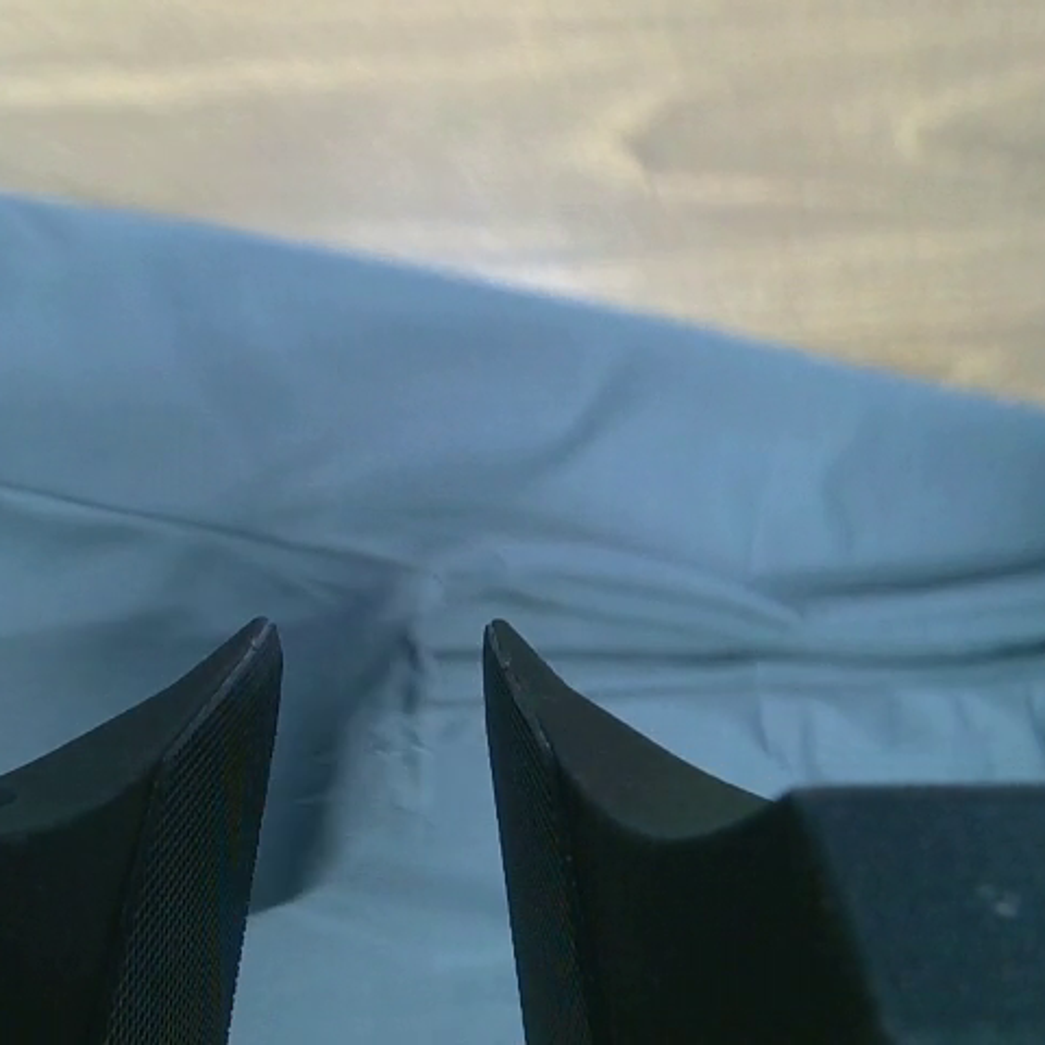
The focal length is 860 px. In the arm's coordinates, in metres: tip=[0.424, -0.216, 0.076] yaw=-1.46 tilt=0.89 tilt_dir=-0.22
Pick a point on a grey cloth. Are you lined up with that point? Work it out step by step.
Grey cloth: at (31, 445)
Where the gripper would land if lowered vertically: (296, 600)
Offset right in the image: about -0.057 m
Offset up in the image: about 0.036 m
Image right, in the arm's axes = (cos(yaw), sin(yaw)) = (cos(-1.46), sin(-1.46)) = (0.111, -0.994)
Image up, in the arm's axes = (-sin(yaw), cos(yaw)) = (0.994, 0.111)
Move = offset right * image right + offset up * image up = -0.057 * (0.111, -0.994) + 0.036 * (0.994, 0.111) = (0.029, 0.061) m
New position = tip + move = (0.424, -0.216) + (0.029, 0.061) = (0.453, -0.155) m
Length of the move = sqrt(0.029^2 + 0.061^2) = 0.068 m
Lined up (within 0.02 m)? 0.068 >= 0.02, so no
